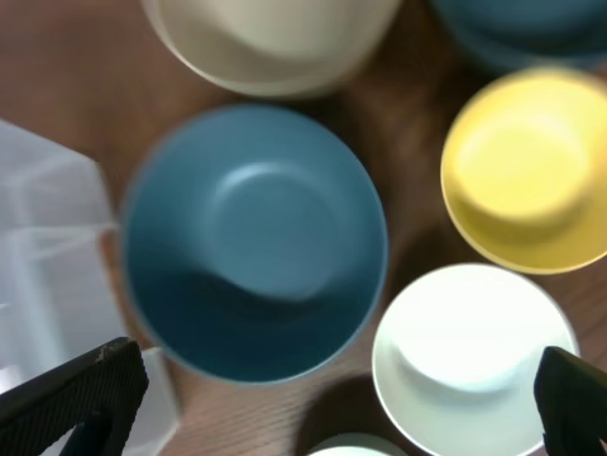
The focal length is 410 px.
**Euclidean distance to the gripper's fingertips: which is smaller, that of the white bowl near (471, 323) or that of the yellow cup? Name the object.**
The white bowl

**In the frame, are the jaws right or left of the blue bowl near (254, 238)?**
Right

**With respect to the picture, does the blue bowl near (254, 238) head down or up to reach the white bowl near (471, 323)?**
Down

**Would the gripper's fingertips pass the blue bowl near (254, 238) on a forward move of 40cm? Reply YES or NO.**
YES

